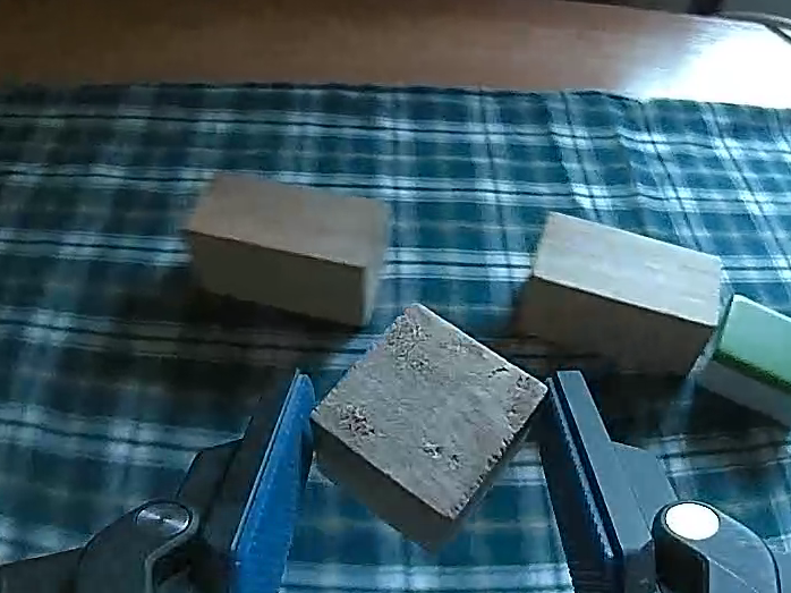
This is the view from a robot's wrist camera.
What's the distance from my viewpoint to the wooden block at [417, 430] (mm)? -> 109 millimetres.
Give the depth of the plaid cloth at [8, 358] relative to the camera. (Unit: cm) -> 19.6 centimetres.
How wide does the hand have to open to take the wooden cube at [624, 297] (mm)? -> 40 millimetres.
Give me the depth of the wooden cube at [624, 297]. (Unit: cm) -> 19.9 centimetres.
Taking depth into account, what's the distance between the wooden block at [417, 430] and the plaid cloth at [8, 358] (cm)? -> 16.1 centimetres.
